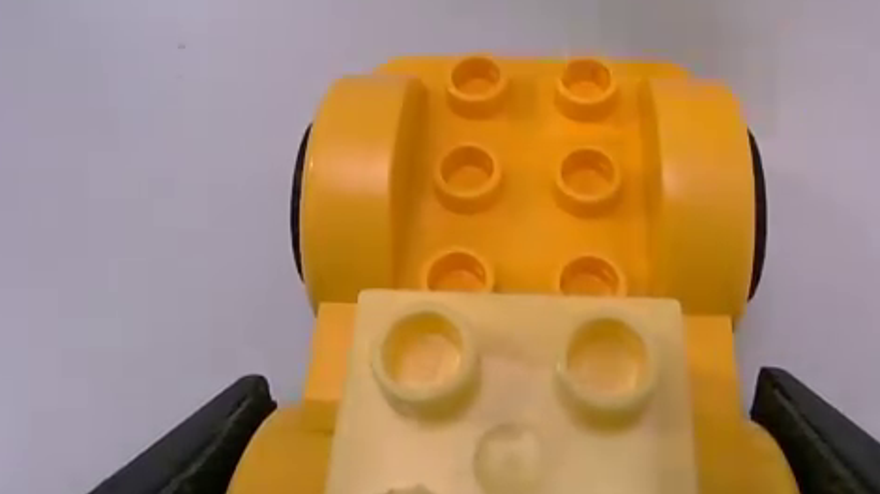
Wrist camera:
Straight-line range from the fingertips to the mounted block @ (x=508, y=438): 1.2 in.
